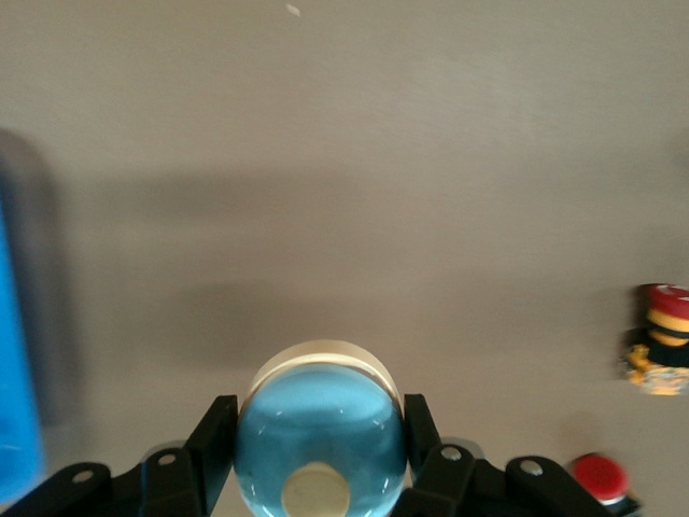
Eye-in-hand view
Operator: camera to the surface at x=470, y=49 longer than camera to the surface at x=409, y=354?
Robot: no
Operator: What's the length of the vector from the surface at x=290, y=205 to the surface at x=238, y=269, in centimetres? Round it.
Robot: about 6 centimetres
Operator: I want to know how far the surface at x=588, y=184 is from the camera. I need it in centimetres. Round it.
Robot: about 29 centimetres
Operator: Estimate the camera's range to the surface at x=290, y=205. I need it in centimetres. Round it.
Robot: about 28 centimetres
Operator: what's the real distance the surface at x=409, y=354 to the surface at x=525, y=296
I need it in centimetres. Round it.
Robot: about 10 centimetres
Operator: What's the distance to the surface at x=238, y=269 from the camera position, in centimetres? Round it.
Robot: about 29 centimetres
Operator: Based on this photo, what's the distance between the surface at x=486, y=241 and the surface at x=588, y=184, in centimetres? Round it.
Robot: about 8 centimetres
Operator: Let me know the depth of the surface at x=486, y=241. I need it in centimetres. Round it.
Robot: about 29 centimetres
